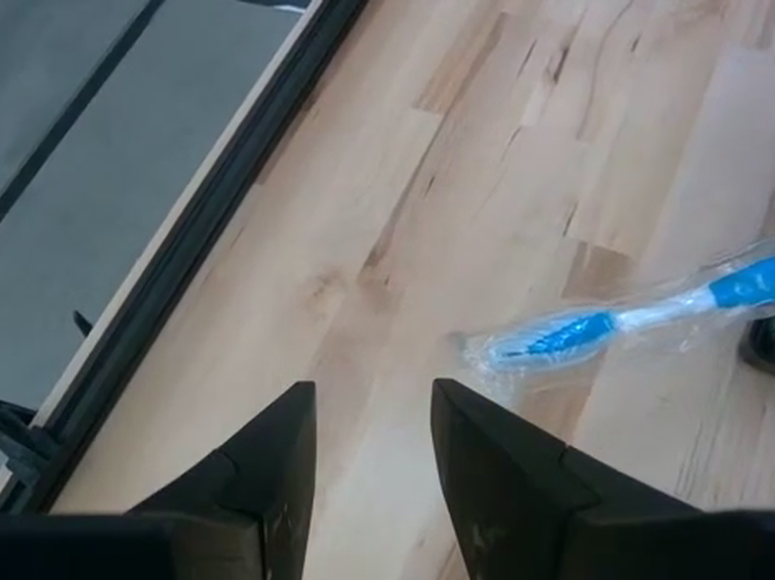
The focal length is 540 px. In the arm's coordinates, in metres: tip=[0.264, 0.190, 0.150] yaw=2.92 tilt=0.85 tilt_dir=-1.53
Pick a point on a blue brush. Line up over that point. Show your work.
Blue brush: at (563, 338)
Going straight down, the gripper lands at: (449, 491)
Gap right in the image ≈ 0.040 m
Gap up in the image ≈ 0.016 m
Image right, in the arm's axes = (cos(yaw), sin(yaw)) = (cos(2.92), sin(2.92)) = (-0.976, 0.220)
Image up, in the arm's axes = (-sin(yaw), cos(yaw)) = (-0.220, -0.976)
Move = gap right · image right + gap up · image up = 0.040 · (-0.976, 0.220) + 0.016 · (-0.220, -0.976) = (-0.043, -0.007) m
Target = tip + move = (0.264, 0.190) + (-0.043, -0.007) = (0.221, 0.183) m
Distance to move = √((-0.043)² + (-0.007)²) = 0.044 m
Lined up before moving (within 0.02 m)? 0.044 ≥ 0.02, so no
